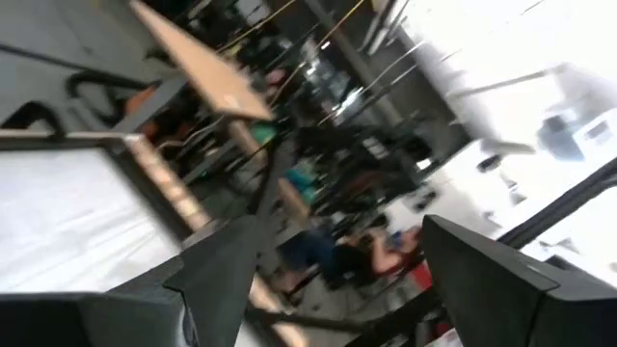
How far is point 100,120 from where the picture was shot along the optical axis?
7.768 feet

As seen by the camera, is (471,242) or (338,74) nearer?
(471,242)

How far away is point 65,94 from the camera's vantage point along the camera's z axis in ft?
7.167

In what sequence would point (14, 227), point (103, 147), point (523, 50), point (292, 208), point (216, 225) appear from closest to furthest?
point (14, 227), point (103, 147), point (216, 225), point (292, 208), point (523, 50)

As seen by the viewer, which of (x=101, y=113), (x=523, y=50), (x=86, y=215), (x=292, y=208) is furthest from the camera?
(x=523, y=50)

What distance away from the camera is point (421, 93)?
465.5 cm

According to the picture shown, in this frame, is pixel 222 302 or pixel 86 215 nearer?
pixel 222 302

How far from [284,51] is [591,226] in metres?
4.025

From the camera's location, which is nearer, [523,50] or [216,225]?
[216,225]

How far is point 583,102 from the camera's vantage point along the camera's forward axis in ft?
9.316

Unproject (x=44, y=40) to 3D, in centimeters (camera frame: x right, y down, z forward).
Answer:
(-204.9, -104.6, 237.5)

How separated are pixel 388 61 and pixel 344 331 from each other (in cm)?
454.1

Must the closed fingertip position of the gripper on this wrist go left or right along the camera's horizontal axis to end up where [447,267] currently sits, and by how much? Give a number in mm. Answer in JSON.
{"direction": "right", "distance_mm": 29}

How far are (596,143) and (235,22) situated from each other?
4.264m

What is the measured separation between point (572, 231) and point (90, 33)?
522.4 centimetres

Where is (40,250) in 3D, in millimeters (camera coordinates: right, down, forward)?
(-390, 105, 444)

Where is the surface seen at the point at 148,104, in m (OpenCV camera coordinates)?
(-1.161, -0.518, 2.218)

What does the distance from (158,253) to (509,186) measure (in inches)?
180.07

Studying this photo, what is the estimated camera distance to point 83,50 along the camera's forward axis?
110.40 inches

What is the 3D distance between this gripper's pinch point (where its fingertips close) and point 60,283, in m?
0.509

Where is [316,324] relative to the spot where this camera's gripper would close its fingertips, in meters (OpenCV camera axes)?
(0.003, 0.342, 0.652)

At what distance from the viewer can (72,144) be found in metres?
0.643

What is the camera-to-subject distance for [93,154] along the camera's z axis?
2.251ft

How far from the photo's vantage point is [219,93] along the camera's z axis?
2167mm

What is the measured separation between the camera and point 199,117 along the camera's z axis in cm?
275.1

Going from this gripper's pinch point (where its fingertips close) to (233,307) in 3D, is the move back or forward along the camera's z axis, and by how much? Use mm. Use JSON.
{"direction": "back", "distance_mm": 26}

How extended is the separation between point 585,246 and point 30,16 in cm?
523.2
